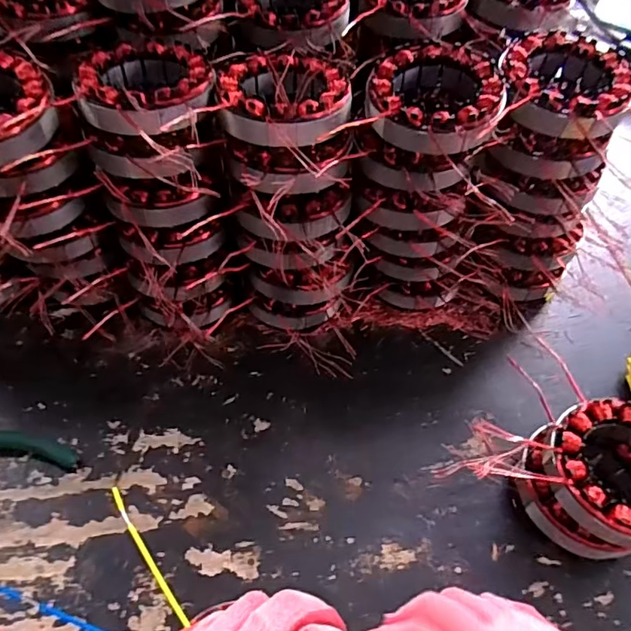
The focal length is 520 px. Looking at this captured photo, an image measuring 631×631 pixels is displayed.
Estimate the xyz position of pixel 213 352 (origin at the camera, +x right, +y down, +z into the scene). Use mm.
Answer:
(-83, 30, 419)

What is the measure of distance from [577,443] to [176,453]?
0.268 m

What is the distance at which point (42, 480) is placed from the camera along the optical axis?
354mm

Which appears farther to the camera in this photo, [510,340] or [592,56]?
[510,340]

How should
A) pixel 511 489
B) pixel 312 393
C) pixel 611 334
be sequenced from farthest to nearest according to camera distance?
1. pixel 611 334
2. pixel 312 393
3. pixel 511 489

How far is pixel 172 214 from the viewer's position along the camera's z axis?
0.362 m

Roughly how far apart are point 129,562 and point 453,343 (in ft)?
0.958

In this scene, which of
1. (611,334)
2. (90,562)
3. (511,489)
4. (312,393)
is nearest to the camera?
(90,562)

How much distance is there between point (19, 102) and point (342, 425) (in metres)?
0.299

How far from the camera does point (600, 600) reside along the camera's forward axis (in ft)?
1.061

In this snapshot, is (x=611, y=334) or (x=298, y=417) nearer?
(x=298, y=417)

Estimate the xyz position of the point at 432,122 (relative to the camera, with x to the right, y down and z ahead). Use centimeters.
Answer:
(7.1, -11.6, 31.1)

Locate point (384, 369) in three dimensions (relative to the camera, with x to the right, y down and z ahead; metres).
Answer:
(0.056, 0.044, 0.420)

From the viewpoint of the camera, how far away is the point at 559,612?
1.046ft

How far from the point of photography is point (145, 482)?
0.355 metres

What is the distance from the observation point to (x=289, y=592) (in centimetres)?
25.7

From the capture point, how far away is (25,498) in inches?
13.53

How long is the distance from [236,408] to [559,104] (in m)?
0.303

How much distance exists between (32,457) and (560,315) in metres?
0.440

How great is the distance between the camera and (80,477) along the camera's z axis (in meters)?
0.356

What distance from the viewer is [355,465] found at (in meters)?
0.371

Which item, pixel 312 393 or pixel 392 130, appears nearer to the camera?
pixel 392 130

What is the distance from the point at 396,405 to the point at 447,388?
46 mm
